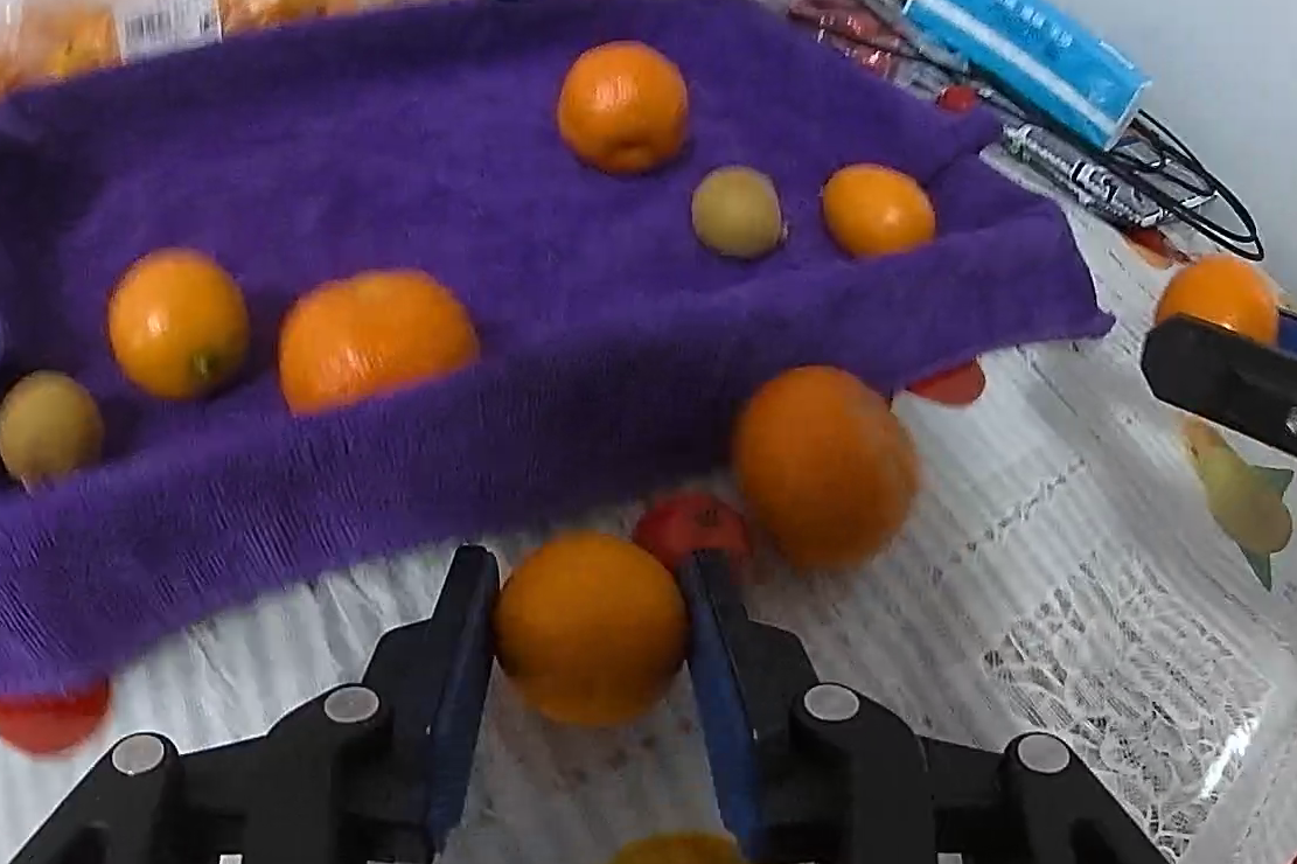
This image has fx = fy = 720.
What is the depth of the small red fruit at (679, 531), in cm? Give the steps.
True size ~ 2.3 cm
Endpoints: (634, 531), (750, 533)
Size in pixels = sqrt((750 - 634)**2 + (533 - 531)**2) = 116 px
Depth = focal length * true size / size in pixels = 720 * 2.3 / 116 = 14.3 cm
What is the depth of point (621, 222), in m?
0.219
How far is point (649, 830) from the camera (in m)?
0.108
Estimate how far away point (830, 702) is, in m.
0.077
